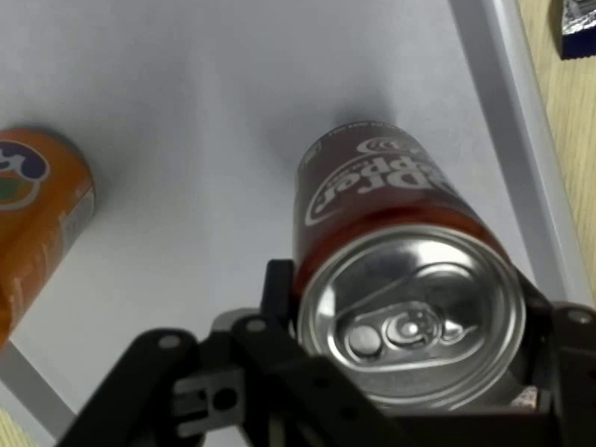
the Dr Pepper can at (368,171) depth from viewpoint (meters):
0.16
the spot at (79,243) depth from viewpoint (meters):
0.27
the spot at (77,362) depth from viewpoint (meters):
0.30
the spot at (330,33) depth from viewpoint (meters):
0.22
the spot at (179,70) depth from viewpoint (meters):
0.23
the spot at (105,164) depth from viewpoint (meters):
0.25
